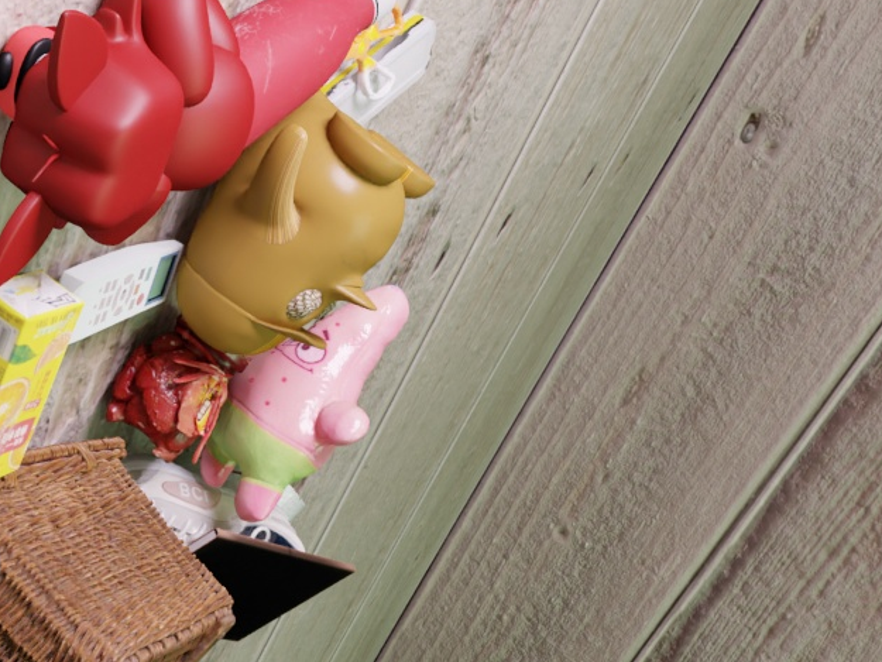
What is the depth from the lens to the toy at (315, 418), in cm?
109.8
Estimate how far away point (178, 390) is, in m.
1.00
